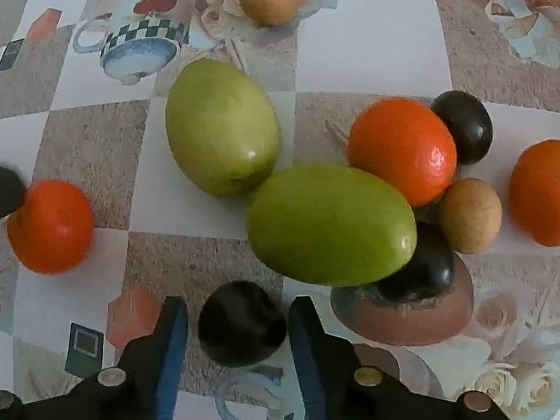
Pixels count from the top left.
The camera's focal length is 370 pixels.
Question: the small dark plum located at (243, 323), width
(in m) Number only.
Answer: 0.028

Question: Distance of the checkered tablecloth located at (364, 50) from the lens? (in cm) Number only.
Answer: 13.8

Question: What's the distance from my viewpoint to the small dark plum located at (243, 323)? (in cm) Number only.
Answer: 11.1

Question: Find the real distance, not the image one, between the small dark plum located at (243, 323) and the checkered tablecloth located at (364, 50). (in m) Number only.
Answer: 0.117

